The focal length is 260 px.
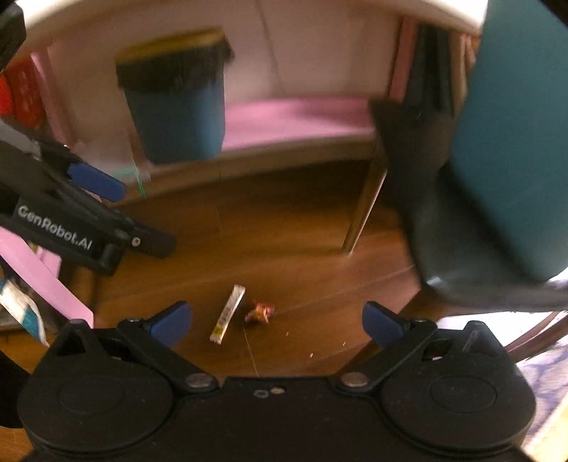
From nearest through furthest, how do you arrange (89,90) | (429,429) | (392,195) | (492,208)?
(429,429) → (492,208) → (392,195) → (89,90)

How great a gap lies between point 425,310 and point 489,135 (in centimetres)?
17.4

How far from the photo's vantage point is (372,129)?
0.75 m

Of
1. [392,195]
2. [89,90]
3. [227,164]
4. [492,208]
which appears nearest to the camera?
[492,208]

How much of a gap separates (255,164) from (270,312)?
0.59m

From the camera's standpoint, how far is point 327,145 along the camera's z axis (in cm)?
101.7

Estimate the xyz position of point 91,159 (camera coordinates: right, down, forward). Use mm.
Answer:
(-512, -230, 551)

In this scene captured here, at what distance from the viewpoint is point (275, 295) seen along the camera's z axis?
67.0 cm

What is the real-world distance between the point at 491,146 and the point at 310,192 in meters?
0.77

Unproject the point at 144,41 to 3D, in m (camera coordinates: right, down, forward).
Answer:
(-0.373, -0.554, 0.485)

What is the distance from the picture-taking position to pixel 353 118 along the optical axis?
0.78 metres

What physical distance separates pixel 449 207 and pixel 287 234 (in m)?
0.60

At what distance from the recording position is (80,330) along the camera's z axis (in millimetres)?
68

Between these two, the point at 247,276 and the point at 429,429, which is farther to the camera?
the point at 247,276

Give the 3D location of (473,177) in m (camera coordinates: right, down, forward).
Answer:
(0.188, -0.065, 0.202)

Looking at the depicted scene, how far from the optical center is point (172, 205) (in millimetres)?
876

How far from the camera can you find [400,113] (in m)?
0.37

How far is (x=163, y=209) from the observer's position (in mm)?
862

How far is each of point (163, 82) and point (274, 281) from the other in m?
0.54

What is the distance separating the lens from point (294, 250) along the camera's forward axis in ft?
2.51

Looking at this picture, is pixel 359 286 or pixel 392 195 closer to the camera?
pixel 392 195

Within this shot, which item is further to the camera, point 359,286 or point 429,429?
point 359,286

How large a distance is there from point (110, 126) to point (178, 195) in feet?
1.21
